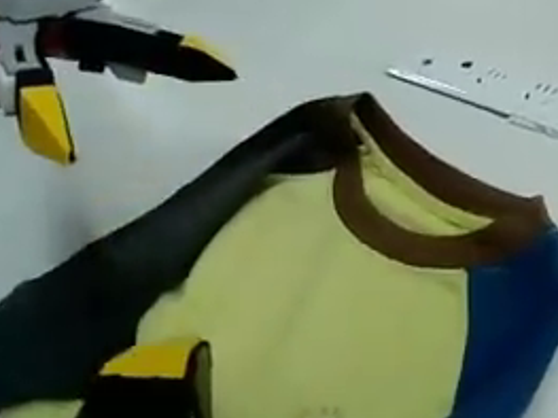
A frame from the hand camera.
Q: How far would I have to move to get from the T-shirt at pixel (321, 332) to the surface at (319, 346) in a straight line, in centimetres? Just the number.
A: 0.8
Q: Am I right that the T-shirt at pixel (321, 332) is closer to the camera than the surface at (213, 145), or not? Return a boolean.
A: True
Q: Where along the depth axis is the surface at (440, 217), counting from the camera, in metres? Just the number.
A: 0.211
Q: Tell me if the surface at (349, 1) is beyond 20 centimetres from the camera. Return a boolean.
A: True
